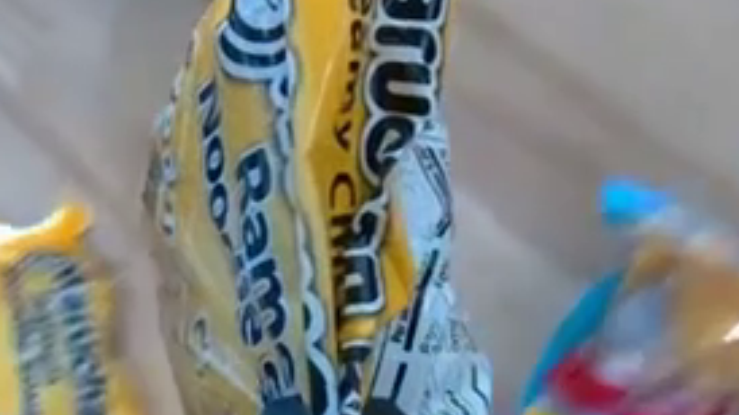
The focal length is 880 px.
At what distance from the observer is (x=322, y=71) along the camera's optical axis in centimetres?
10.4

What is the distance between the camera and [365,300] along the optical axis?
10.1 centimetres

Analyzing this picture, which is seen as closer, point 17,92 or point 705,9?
point 705,9

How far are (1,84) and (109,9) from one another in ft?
0.221

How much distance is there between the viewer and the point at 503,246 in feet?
1.014

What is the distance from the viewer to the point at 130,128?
372mm

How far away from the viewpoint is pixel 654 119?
299 mm

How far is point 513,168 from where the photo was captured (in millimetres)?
312

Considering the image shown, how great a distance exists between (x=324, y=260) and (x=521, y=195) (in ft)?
0.711

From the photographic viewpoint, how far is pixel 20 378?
327 millimetres

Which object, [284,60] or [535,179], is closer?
[284,60]

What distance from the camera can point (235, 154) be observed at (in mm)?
111

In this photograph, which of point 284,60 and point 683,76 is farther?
point 683,76

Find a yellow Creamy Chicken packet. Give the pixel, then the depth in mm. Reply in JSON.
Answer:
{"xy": [333, 154], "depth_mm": 103}

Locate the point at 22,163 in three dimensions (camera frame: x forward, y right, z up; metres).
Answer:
(0.391, -0.160, 0.021)

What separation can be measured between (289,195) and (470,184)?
218mm

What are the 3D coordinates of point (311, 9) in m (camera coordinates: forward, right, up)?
(0.105, -0.007, 0.023)

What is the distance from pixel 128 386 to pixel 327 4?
0.898ft
